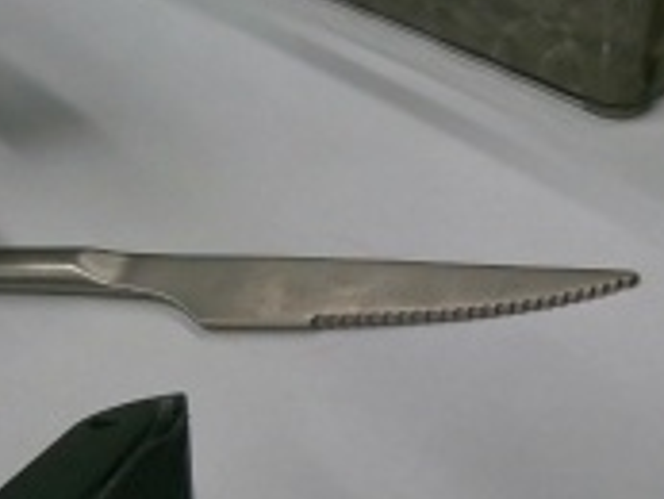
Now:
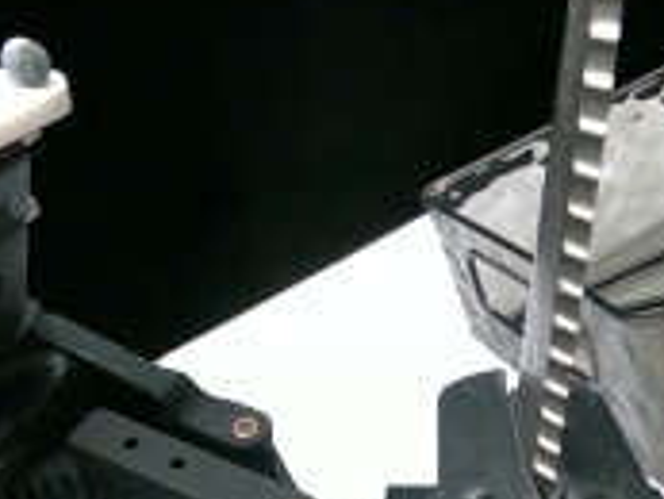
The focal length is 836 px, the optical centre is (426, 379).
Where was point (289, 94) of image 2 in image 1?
out of view
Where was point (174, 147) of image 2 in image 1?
out of view
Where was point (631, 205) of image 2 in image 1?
out of view
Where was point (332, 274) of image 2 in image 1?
out of view
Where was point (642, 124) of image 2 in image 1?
out of view
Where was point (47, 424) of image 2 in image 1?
out of view
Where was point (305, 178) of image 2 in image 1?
out of view
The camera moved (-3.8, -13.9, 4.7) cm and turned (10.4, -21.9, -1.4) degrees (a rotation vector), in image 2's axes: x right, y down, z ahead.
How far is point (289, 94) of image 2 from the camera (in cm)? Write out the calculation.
Match in image 1: out of view, so can't triangulate
Depth by eye ≈ 102.3 cm
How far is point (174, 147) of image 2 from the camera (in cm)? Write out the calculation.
Match in image 1: out of view, so can't triangulate
Depth by eye ≈ 99.3 cm
